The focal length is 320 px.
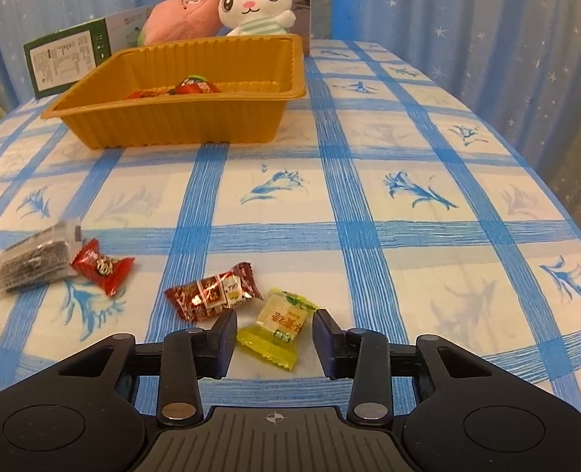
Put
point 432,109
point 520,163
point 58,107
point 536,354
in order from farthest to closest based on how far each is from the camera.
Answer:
point 432,109 → point 520,163 → point 58,107 → point 536,354

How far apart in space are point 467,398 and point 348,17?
2.771 ft

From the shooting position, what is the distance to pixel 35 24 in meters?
0.720

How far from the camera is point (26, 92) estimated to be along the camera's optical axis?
923mm

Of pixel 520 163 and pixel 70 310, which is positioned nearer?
pixel 70 310

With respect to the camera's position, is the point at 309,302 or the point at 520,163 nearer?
the point at 309,302

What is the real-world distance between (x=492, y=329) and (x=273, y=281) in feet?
0.465

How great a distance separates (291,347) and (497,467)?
0.131 metres

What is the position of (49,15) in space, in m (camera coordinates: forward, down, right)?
(0.698, -0.769, -0.819)

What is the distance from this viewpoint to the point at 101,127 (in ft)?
0.919

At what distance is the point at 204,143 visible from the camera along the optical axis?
312 millimetres

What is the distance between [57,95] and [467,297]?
2.320 ft

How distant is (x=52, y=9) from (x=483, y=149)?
1272 millimetres

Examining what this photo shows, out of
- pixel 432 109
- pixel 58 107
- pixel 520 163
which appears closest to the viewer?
pixel 58 107

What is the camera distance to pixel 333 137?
1.057 feet

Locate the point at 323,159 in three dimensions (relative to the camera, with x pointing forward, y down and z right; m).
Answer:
(0.292, -0.069, 0.030)

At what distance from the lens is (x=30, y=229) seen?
225 millimetres

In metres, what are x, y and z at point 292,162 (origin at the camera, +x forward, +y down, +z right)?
(0.289, -0.066, 0.002)

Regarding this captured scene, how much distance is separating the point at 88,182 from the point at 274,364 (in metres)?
0.248

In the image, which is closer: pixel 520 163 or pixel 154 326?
pixel 154 326

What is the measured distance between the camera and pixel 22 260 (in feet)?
0.567

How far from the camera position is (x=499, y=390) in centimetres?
5.6

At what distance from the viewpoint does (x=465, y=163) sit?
298 mm
